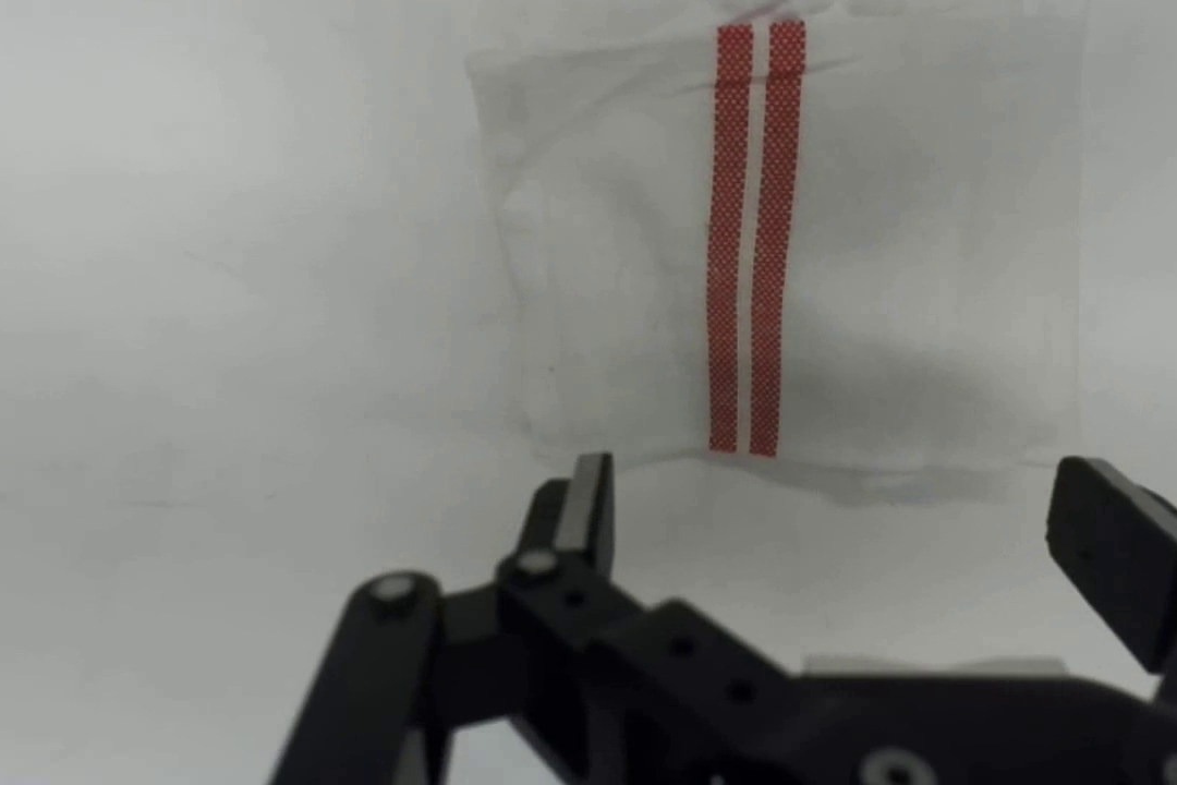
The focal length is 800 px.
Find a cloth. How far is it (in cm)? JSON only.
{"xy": [919, 239], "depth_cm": 27.2}
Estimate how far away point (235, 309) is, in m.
0.248
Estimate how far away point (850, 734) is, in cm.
7.6
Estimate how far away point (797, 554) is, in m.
0.304
